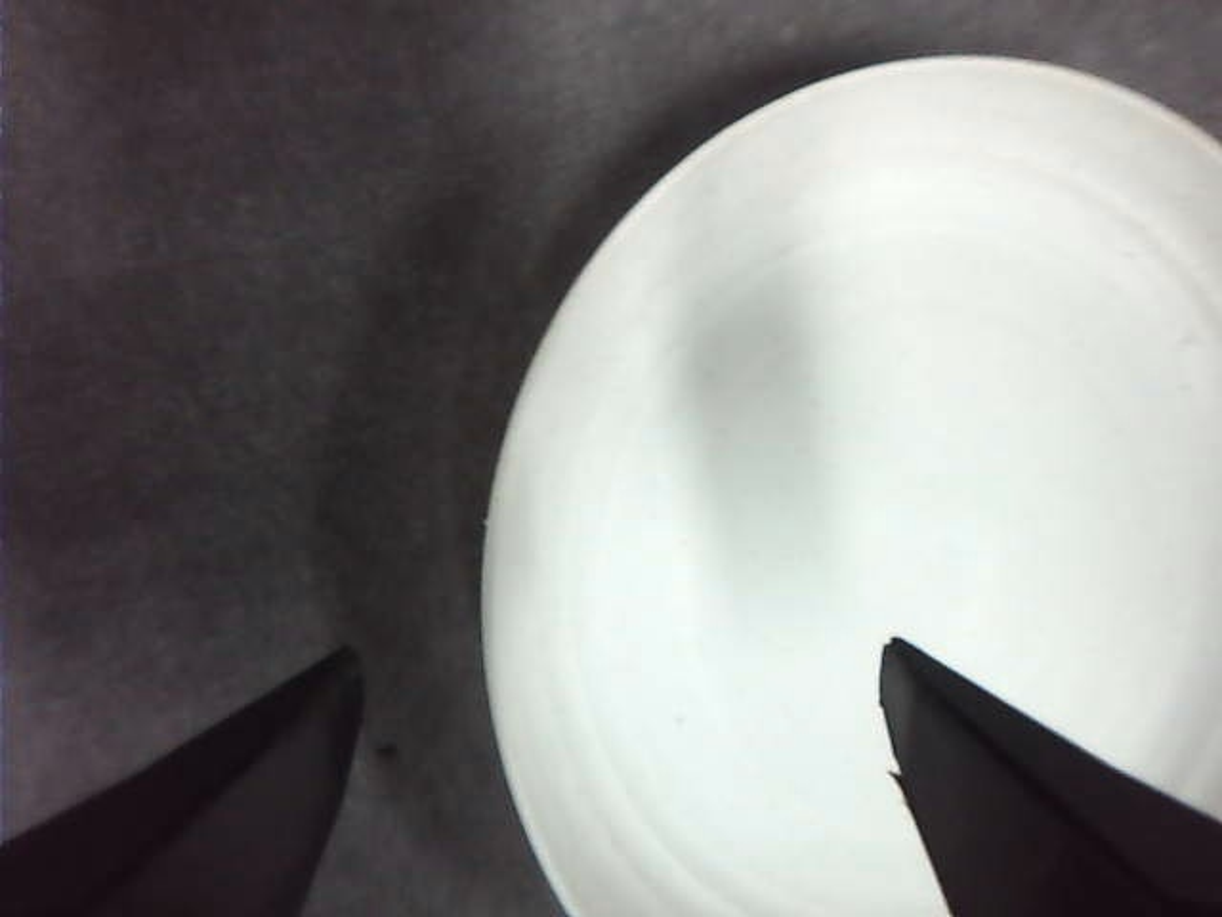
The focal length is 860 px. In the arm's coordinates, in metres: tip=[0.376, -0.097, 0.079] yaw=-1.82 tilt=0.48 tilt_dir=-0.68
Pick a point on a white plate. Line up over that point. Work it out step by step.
White plate: at (862, 499)
Going straight down, the gripper lands at: (583, 631)
Offset right in the image ≈ 0.063 m
Offset up in the image ≈ 0.026 m
Image right, in the arm's axes = (cos(yaw), sin(yaw)) = (cos(-1.82), sin(-1.82)) = (-0.247, -0.969)
Image up, in the arm's axes = (-sin(yaw), cos(yaw)) = (0.969, -0.247)
Move = offset right · image right + offset up · image up = 0.063 · (-0.247, -0.969) + 0.026 · (0.969, -0.247) = (0.010, -0.067) m
Goal = tip + move = (0.376, -0.097) + (0.010, -0.067) = (0.386, -0.164) m
Distance to move = √(0.010² + (-0.067)²) = 0.068 m
Lined up before moving (within 0.02 m)? 0.068 ≥ 0.02, so no
